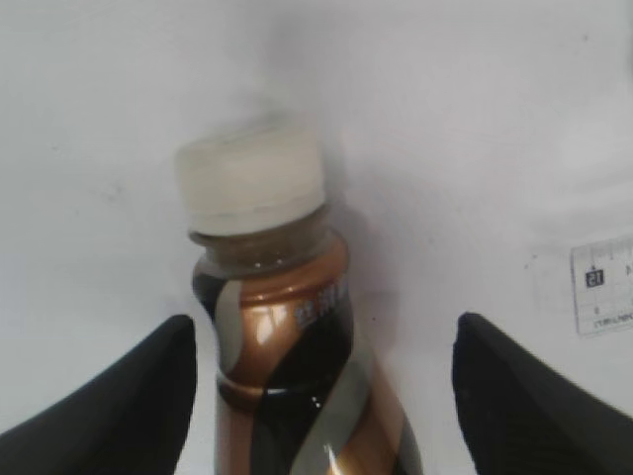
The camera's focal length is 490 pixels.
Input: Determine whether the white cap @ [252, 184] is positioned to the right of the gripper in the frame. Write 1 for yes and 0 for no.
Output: 0
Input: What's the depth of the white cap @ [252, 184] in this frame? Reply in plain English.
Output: 3.8 in.
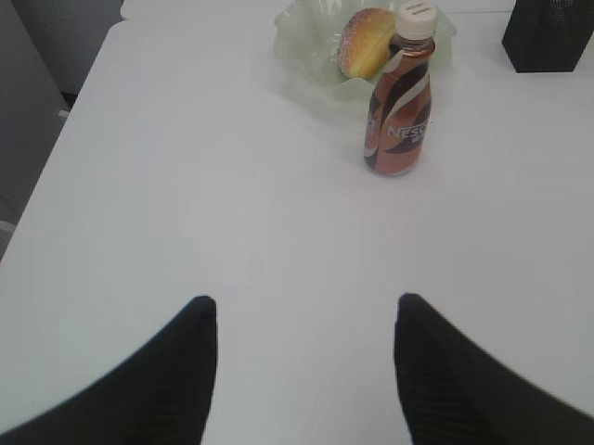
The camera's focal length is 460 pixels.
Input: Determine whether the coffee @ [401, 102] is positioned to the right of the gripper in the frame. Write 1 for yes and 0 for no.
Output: 1
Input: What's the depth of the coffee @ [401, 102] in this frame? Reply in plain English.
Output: 15.9 in.
